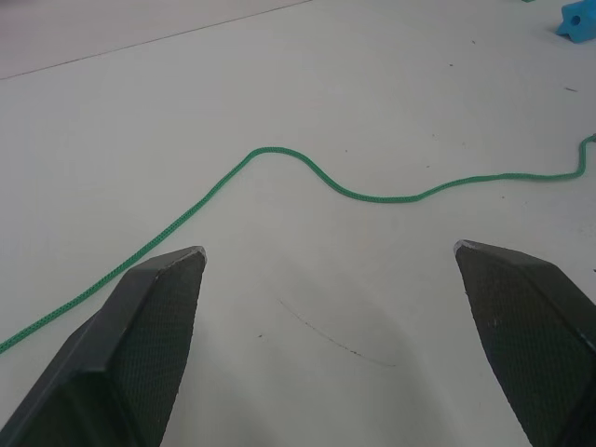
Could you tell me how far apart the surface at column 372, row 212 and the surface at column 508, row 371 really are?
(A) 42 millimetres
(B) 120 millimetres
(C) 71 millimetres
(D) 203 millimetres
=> (B)
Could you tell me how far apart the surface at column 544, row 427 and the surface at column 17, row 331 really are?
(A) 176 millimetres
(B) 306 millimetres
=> (A)
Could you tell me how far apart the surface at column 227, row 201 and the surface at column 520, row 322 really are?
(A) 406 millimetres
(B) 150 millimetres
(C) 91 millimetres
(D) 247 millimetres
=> (B)
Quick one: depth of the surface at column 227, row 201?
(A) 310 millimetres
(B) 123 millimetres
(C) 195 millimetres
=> (C)
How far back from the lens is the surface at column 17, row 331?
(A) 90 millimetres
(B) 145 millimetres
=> (B)
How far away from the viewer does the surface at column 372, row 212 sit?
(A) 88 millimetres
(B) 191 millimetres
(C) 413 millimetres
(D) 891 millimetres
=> (B)
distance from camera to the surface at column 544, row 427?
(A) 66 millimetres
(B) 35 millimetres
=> (A)
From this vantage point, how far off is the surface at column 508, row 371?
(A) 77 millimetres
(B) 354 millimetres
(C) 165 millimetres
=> (A)
